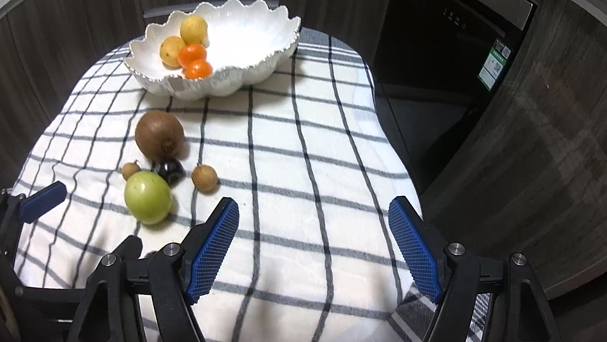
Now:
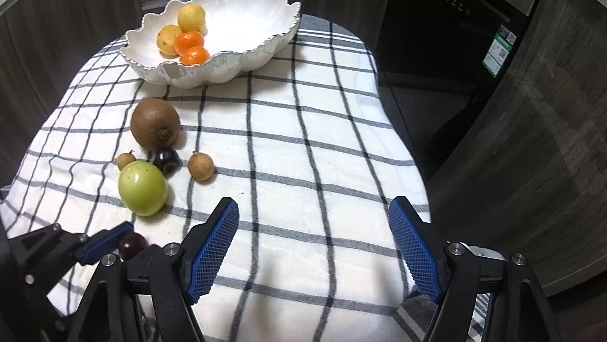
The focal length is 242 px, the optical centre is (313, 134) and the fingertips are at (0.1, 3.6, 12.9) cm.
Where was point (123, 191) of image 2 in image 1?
[129, 200]
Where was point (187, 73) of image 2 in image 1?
[191, 86]
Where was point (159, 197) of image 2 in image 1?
[164, 207]
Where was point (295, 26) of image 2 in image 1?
[295, 42]
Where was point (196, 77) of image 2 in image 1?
[200, 90]
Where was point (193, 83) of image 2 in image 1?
[196, 96]
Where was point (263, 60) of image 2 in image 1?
[264, 75]
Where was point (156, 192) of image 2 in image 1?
[161, 202]
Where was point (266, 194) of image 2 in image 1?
[267, 205]
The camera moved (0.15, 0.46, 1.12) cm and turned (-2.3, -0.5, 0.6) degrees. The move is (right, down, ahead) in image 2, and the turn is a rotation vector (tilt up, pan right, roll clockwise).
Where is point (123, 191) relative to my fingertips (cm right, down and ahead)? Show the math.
In image 1: (129, 200)
Lens distortion: too large to triangulate
Estimated depth ≈ 15.1 cm
Right of the camera ≈ -15.9 cm
Down from the camera ≈ 4.8 cm
Offset = (right, down, depth) - fingertips = (-15.9, 4.8, 15.1) - (0.1, 3.6, 12.9) = (-16.0, 1.2, 2.2) cm
Would the fingertips close on that exact spot? no
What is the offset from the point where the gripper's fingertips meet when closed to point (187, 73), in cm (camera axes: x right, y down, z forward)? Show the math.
In image 1: (191, 86)
Lens distortion: too large to triangulate
Estimated depth ≈ 23.6 cm
Right of the camera ≈ -14.0 cm
Down from the camera ≈ -6.8 cm
Offset = (right, down, depth) - fingertips = (-14.0, -6.8, 23.6) - (0.1, 3.6, 12.9) = (-14.1, -10.4, 10.7) cm
Would the fingertips close on that exact spot? no
